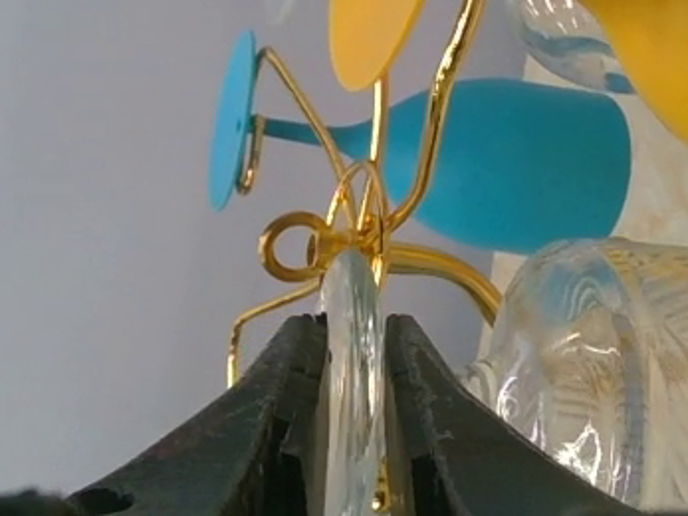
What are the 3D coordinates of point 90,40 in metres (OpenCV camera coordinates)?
(-0.220, -0.189, 0.743)

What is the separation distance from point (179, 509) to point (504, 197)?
304mm

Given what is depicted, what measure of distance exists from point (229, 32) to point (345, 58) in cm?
61.1

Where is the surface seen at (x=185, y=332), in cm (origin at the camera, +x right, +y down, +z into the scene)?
(-14.6, 6.8, 80.5)

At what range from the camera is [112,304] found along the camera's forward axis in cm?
78.2

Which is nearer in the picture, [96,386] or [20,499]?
[20,499]

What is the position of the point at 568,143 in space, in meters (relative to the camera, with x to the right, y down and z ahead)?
(0.096, -0.049, 0.361)

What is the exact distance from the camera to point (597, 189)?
0.363m

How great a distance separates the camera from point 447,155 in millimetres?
355

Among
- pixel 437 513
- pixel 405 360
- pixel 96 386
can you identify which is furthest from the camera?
pixel 96 386

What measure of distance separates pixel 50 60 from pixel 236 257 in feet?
0.782

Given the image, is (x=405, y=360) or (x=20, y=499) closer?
(x=20, y=499)

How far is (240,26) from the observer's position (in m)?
0.779

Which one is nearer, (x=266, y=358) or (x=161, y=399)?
(x=266, y=358)

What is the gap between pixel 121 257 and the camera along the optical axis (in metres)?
0.778

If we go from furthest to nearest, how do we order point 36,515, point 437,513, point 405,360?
point 405,360
point 437,513
point 36,515

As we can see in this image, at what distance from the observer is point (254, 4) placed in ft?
2.560

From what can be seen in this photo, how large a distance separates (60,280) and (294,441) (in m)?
0.712

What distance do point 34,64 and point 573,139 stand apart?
1.744 feet

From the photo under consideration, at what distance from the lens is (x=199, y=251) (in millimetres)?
798

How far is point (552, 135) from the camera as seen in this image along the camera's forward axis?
36.0 centimetres

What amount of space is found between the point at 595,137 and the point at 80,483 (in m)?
0.610

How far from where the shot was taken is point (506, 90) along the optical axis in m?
0.366
